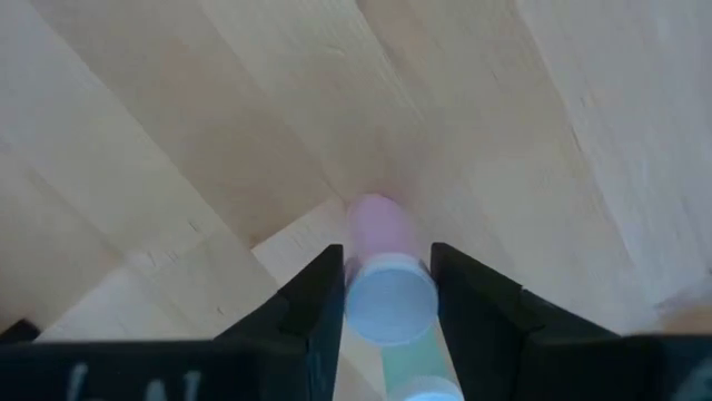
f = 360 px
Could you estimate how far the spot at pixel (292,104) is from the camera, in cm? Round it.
About 14 centimetres
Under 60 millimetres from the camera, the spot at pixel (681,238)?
No
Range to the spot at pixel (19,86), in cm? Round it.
About 13 centimetres
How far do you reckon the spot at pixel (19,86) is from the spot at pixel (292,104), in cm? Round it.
About 10 centimetres
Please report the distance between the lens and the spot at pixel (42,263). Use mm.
About 158 millimetres
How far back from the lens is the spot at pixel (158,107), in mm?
About 136 millimetres
